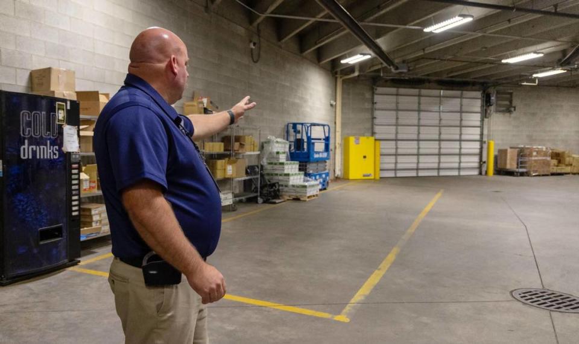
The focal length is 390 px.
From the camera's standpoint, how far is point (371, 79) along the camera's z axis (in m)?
19.1

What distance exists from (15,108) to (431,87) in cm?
1919

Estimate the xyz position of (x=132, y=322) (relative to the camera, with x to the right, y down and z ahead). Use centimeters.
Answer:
(-61, 59, 152)

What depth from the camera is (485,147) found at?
812 inches

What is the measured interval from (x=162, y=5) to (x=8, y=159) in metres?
5.16

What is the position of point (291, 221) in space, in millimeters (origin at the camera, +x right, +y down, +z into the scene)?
(44, 1042, 8164)

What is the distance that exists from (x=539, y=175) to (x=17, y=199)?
2255cm

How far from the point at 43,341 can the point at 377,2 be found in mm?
10358

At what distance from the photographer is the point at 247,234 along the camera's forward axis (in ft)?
23.0

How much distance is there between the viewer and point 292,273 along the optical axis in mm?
4848

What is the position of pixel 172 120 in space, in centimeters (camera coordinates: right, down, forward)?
(-46, -20, 153)

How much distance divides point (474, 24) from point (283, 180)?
7.51m

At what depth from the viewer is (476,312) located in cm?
375

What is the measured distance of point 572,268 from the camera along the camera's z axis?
514 centimetres

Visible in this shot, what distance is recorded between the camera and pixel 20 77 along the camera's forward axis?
554 centimetres

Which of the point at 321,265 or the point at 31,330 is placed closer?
the point at 31,330

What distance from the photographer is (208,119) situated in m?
2.38

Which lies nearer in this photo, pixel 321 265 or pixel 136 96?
pixel 136 96

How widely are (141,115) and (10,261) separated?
4168 millimetres

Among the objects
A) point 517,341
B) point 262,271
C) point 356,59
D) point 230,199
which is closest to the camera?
point 517,341

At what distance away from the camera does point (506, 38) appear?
12836 millimetres

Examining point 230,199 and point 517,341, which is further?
point 230,199

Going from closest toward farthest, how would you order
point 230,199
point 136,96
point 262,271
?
point 136,96 → point 262,271 → point 230,199
